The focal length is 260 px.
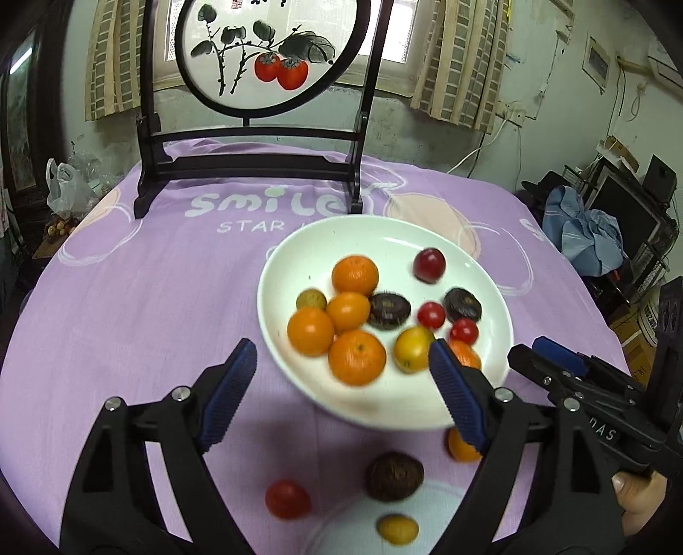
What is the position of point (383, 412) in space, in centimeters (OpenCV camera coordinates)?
(3.2, 10.6, 17.5)

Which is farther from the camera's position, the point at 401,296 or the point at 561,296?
the point at 561,296

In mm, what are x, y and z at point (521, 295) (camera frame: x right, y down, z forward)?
(249, 34, 299)

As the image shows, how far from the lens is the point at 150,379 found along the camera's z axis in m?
0.16

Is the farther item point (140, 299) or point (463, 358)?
point (140, 299)

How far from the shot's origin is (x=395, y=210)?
393 millimetres

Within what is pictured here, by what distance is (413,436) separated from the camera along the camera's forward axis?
17.4 centimetres

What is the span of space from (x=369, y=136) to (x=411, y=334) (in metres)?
0.94

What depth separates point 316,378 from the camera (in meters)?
0.19

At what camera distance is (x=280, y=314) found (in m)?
0.22

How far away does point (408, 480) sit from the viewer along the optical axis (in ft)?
0.43

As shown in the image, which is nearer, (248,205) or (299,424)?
(299,424)

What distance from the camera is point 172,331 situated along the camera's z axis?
200 mm

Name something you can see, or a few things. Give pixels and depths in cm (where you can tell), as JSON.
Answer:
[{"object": "red tomato", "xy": [287, 498]}, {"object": "dark brown fruit", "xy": [394, 475], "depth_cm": 13.5}, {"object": "lilac cloth", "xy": [149, 299], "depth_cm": 21.6}, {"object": "dark framed screen", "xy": [255, 167], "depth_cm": 37.0}]

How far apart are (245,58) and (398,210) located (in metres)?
0.33

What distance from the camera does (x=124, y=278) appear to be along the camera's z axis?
0.22 meters

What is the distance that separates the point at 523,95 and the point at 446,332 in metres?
1.21

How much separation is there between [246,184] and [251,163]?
3.8 centimetres
